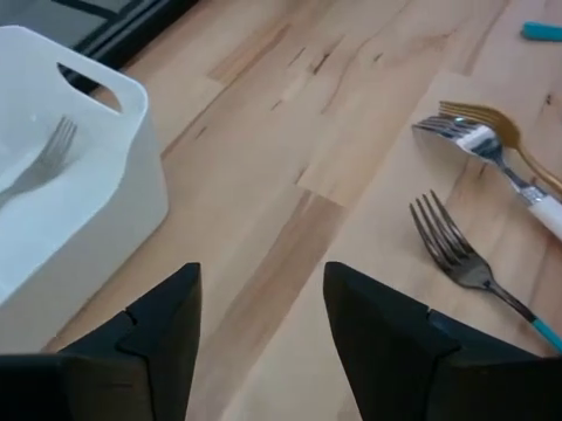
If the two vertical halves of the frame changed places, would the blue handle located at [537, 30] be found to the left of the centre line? Yes.
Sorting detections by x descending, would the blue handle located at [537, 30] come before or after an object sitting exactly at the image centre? Before.
